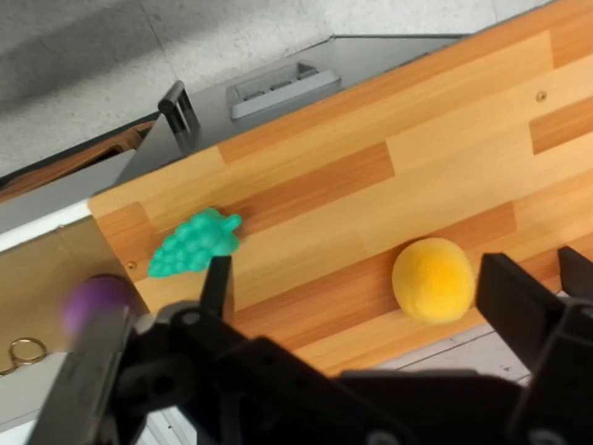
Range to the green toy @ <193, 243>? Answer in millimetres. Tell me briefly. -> The estimated depth of the green toy @ <193, 243> from the camera is 318 millimetres.
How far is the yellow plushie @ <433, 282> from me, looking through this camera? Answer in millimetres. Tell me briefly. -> From where the picture was taken, the yellow plushie @ <433, 282> is about 360 millimetres away.
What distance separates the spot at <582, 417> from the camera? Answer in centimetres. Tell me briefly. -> The spot at <582, 417> lies at roughly 7.7 centimetres from the camera.
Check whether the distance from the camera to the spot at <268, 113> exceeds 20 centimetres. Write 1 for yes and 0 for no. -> 1
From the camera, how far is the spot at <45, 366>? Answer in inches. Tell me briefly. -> The spot at <45, 366> sits 18.6 inches from the camera.
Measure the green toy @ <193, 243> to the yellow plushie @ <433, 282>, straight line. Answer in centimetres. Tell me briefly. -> A string stretched from the green toy @ <193, 243> to the yellow plushie @ <433, 282> would measure 18.8 centimetres.
